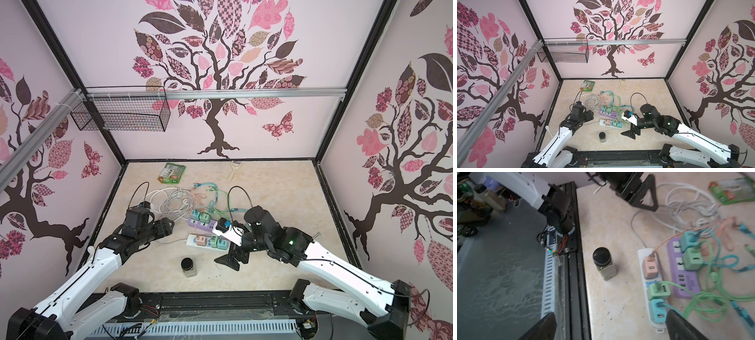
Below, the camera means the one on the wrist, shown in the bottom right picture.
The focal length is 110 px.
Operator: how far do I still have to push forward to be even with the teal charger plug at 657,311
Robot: I'd say 9.0 cm.
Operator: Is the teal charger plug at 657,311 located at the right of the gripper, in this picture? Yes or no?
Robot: yes
